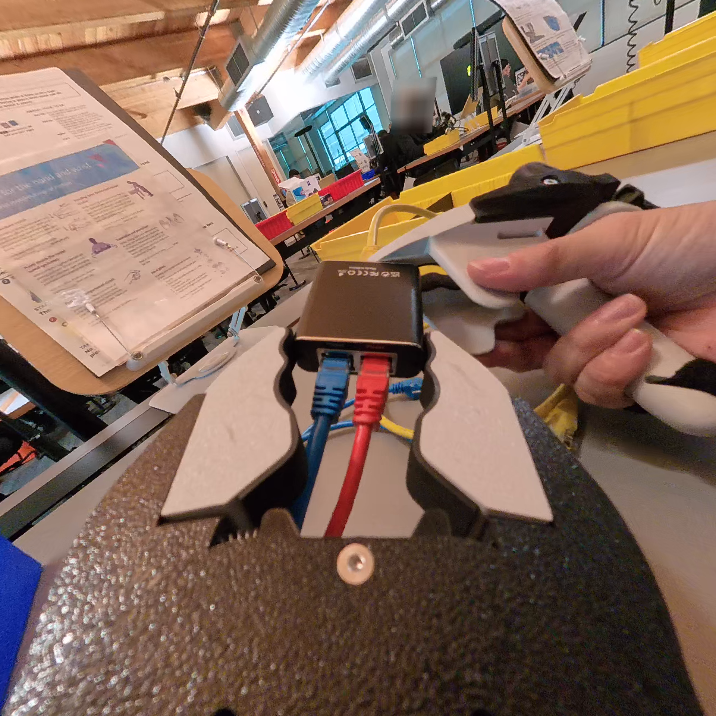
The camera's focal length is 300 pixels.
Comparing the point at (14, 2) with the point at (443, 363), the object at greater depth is the point at (14, 2).
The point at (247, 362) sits 10.3 cm from the camera.
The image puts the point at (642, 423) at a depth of 16.5 cm.
